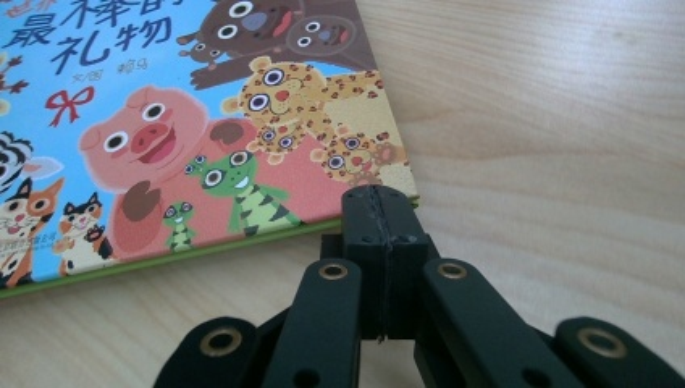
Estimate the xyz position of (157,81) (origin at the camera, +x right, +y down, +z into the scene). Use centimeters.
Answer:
(-7.9, -4.8, 14.9)

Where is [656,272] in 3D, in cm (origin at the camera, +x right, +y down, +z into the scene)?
(9.3, 2.3, 10.3)

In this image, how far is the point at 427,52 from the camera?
0.163 m

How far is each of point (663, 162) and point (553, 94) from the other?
4.4 cm

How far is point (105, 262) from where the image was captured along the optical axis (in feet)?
0.387

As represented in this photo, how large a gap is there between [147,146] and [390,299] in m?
0.101

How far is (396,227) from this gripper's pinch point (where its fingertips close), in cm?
3.5

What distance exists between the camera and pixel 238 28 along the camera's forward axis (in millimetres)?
164

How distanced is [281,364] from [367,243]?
0.104 feet

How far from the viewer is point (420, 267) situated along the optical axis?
73 millimetres

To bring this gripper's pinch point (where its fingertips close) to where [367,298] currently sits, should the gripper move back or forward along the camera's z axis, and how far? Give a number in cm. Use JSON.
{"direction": "back", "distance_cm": 3.7}

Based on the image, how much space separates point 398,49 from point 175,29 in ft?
0.355

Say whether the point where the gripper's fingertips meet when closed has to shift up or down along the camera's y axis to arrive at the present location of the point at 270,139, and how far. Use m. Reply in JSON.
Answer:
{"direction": "up", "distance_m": 0.024}

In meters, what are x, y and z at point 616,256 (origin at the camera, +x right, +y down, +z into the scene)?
(0.084, 0.019, 0.107)

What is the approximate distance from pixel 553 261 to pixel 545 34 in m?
0.107

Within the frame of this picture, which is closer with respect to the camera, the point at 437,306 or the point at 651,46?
the point at 437,306

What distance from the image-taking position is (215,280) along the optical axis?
0.125 metres

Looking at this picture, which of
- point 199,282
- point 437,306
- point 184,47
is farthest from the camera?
point 184,47

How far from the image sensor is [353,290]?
0.064 meters

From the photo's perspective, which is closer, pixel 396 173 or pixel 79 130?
pixel 396 173

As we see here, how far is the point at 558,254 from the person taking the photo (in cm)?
11.1

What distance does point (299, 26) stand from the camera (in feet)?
0.522

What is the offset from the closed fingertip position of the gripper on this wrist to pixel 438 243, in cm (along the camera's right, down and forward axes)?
(2.4, 1.0, 0.7)

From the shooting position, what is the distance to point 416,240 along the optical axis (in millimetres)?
74

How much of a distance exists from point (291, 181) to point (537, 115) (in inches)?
3.97

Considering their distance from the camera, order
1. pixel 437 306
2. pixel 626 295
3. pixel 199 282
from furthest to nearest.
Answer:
pixel 199 282 > pixel 626 295 > pixel 437 306
